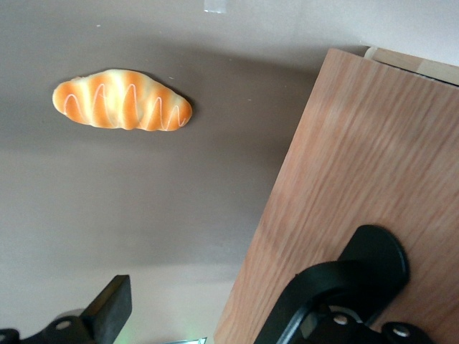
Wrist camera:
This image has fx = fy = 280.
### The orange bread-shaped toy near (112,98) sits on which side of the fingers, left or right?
left

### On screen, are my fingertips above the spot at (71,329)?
yes

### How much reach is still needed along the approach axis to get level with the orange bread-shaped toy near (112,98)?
about 128 mm

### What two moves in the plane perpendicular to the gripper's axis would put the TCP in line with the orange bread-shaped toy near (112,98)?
104 mm to the left and 109 mm up

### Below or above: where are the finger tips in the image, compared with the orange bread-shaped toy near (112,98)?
below

